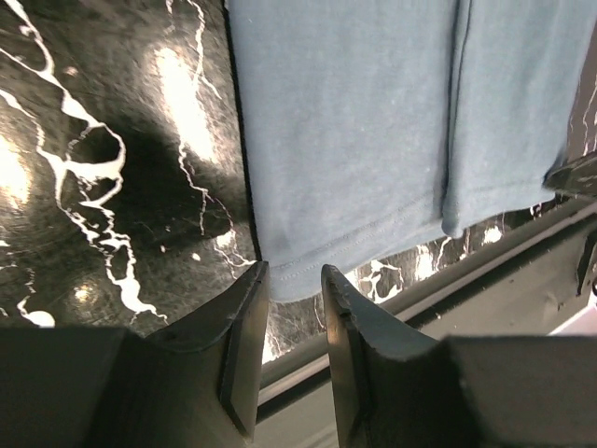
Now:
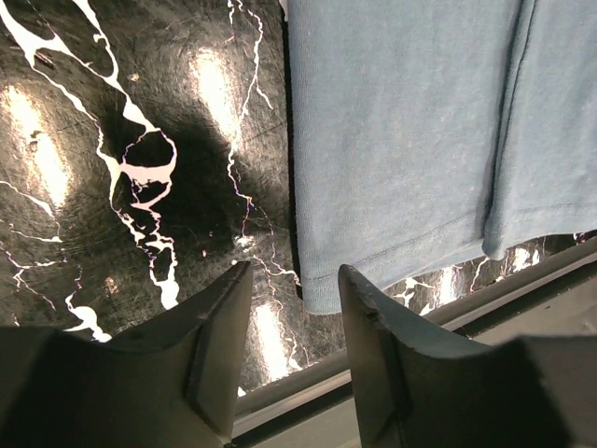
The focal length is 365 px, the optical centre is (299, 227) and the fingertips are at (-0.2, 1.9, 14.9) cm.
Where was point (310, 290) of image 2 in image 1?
[273, 279]
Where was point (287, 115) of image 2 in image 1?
[237, 104]
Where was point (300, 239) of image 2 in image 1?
[260, 228]
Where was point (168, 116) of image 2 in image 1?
[111, 110]
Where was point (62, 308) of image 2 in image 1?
[14, 314]
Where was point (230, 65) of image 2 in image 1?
[173, 55]
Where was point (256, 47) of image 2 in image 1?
[199, 36]
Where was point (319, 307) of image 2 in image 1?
[284, 295]
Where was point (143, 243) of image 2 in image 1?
[97, 241]
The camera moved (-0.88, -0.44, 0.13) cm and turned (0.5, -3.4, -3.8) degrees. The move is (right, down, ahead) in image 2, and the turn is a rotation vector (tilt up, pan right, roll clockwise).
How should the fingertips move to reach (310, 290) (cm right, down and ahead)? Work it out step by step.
Same point in image 1: (273, 279)
Lens distortion: small
With the camera's turn undone = (273, 279) rotated by (-0.5, 3.4, 3.8) degrees = (291, 281)
Disparity in x = 291 - 310 = -19 px
Pixels from centre = 291 - 299 = -8 px
Depth = (focal length × move right - pixels from centre × move ahead) / disparity = (365 × (-0.88) - (-8) × 0.13) / (-19) = (-321.2 - (-1.04)) / (-19) = -320.16 / (-19) = 16.9 cm
Right of the camera = (x - centre x) × depth / focal length = (310 - 299) × 16.9 / 365 = 0.5 cm
Down from the camera = (y - centre y) × depth / focal length = (290 - 227) × 16.9 / 365 = 2.9 cm
Offset = (right, down, depth) - fingertips = (0.5, 2.9, 16.9) - (-0.2, 1.9, 14.9) = (0.7, 1.0, 2.0) cm
Is that point where the fingertips would close? no
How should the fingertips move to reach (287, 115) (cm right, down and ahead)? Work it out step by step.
Same point in image 1: (237, 104)
Lens distortion: small
With the camera's turn undone = (237, 104) rotated by (-0.5, 3.4, 3.8) degrees = (267, 105)
Disparity in x = 267 - 287 = -20 px
Pixels from centre = 267 - 299 = -32 px
Depth = (focal length × move right - pixels from centre × move ahead) / disparity = (365 × (-0.88) - (-32) × 0.13) / (-20) = (-321.2 - (-4.16)) / (-20) = -317.04 / (-20) = 15.9 cm
Right of the camera = (x - centre x) × depth / focal length = (287 - 299) × 15.9 / 365 = -0.5 cm
Down from the camera = (y - centre y) × depth / focal length = (115 - 227) × 15.9 / 365 = -4.9 cm
Offset = (right, down, depth) - fingertips = (-0.5, -4.9, 15.9) - (-0.2, 1.9, 14.9) = (-0.3, -6.8, 1.0) cm
Is that point where the fingertips would close? no
